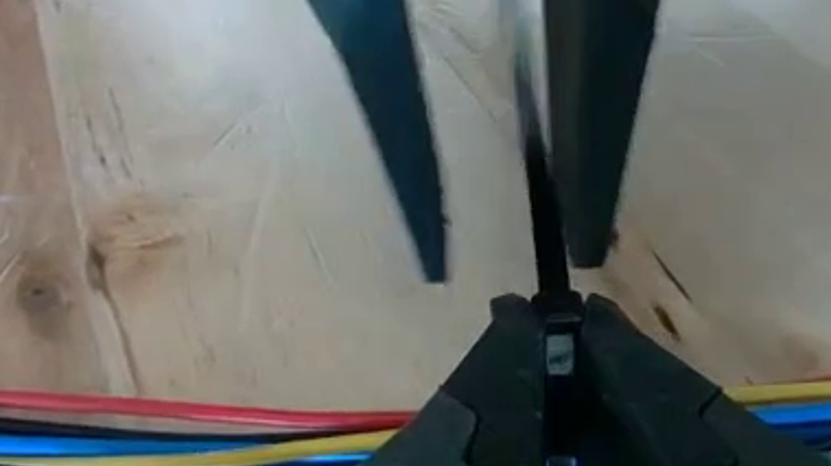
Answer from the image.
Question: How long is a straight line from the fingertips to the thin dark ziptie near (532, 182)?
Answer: 0.047m.

